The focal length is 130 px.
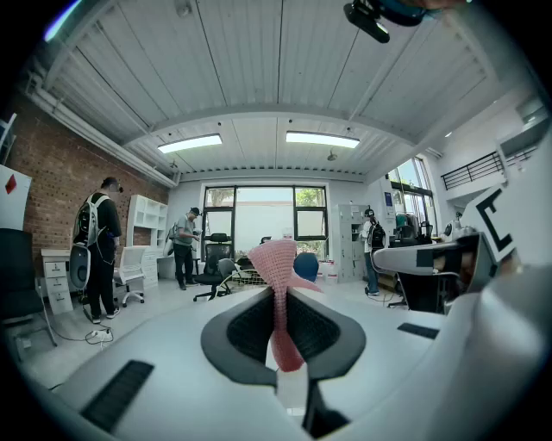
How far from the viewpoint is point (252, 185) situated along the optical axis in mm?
3601

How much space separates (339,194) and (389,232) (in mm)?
2039

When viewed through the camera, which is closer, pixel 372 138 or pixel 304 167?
pixel 372 138

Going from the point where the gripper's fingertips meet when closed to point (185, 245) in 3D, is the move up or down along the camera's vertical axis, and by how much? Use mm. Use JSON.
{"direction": "down", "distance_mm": 405}

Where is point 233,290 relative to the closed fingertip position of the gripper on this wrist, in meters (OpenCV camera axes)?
(-0.559, 0.792, 1.364)

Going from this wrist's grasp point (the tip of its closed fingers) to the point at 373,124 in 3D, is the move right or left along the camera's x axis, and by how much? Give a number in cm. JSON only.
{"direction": "right", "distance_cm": 149.4}

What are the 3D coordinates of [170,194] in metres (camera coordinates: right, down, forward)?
(-3.147, -0.849, 3.154)

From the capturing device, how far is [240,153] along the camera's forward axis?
102.57 inches

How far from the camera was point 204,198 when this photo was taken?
3.48 meters

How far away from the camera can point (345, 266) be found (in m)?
2.70

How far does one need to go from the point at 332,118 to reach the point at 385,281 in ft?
10.24

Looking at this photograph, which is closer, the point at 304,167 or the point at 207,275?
the point at 207,275

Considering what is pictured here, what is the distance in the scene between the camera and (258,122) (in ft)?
5.89

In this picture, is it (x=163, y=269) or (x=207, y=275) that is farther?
(x=163, y=269)

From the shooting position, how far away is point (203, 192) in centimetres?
337.3

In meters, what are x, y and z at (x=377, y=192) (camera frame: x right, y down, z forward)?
(3.119, -0.960, 3.451)

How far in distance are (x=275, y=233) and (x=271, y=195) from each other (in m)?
1.07

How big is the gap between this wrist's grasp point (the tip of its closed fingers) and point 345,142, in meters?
2.34

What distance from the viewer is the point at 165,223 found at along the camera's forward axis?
2771 mm

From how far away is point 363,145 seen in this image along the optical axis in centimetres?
217.5

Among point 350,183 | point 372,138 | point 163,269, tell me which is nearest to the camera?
point 372,138

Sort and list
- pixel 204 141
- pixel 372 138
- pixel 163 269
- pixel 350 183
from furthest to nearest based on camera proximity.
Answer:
pixel 350 183, pixel 163 269, pixel 372 138, pixel 204 141

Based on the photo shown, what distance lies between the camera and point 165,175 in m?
3.04

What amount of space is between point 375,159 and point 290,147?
2.13 m

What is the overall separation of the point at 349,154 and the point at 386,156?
970mm

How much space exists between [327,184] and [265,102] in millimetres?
2652

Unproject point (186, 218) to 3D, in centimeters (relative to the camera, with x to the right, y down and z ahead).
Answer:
(-180.7, -9.4, 229.1)
